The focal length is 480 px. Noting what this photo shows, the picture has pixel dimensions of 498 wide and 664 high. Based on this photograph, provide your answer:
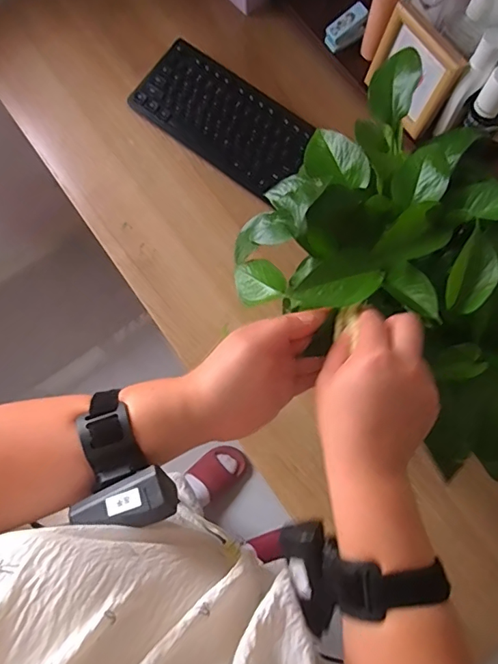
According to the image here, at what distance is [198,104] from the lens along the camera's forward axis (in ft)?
2.387

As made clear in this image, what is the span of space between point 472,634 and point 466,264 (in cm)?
45.5

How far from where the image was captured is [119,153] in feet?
2.439

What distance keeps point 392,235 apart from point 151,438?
0.249 metres

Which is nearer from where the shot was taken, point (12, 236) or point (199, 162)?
point (199, 162)

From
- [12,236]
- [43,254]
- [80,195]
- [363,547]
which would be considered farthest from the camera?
[43,254]

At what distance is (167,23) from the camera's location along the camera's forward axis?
773 mm

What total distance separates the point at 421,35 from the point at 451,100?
0.089 m

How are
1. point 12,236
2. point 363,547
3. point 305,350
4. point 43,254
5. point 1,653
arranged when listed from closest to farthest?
1. point 1,653
2. point 363,547
3. point 305,350
4. point 12,236
5. point 43,254

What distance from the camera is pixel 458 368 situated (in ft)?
1.241

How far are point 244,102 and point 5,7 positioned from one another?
424 millimetres

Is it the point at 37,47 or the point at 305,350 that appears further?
the point at 37,47

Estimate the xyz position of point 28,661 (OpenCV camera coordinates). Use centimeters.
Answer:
(-8.6, 12.9, 18.8)

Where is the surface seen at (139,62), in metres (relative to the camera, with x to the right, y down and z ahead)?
(-0.171, -0.419, 0.766)

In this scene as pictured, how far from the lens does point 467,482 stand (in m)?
0.597

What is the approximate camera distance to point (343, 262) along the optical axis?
0.398 m

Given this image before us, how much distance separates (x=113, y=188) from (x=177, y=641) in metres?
0.636

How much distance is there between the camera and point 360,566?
0.991 ft

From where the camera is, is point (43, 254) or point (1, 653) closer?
point (1, 653)

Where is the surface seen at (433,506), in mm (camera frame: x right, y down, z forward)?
(231, 219, 599)

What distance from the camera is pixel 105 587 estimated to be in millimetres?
238

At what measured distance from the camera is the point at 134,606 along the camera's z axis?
244mm
